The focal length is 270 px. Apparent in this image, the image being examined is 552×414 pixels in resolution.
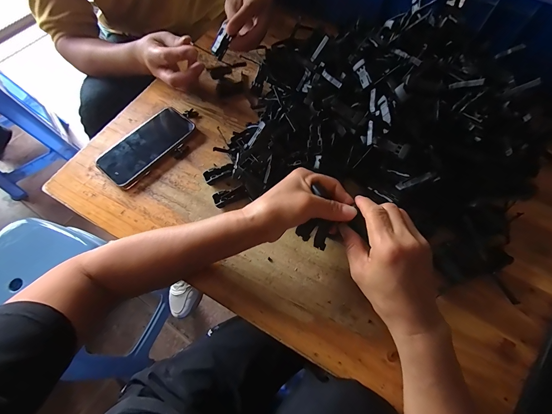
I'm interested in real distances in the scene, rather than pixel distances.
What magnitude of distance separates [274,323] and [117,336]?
0.905 meters

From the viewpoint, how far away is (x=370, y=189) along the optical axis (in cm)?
36.0

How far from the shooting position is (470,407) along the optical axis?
23.6 cm

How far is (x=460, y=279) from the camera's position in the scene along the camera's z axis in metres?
0.322

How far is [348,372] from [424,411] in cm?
7.8

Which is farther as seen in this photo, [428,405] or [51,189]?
[51,189]

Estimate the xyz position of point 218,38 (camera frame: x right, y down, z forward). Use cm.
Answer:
(-8.1, -23.9, 37.9)

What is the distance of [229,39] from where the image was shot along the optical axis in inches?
15.04

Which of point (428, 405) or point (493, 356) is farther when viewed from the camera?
point (493, 356)

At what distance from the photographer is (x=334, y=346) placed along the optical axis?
0.300 m

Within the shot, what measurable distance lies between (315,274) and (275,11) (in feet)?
1.852

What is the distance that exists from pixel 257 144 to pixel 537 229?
38.8cm

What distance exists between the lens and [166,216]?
14.49 inches

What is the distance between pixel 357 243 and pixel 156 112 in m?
0.391

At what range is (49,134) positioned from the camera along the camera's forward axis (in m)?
1.105

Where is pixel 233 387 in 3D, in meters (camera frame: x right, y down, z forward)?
(-0.062, 0.264, 0.390)

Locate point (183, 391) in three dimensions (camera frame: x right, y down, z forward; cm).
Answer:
(-13.5, 27.1, 39.2)

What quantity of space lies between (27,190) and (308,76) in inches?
53.17

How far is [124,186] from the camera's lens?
1.249 ft

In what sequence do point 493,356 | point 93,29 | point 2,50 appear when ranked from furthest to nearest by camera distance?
point 2,50 > point 93,29 > point 493,356

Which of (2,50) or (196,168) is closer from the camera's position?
(196,168)

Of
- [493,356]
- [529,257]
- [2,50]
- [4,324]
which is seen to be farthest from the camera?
[2,50]

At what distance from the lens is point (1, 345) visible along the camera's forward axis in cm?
19.7
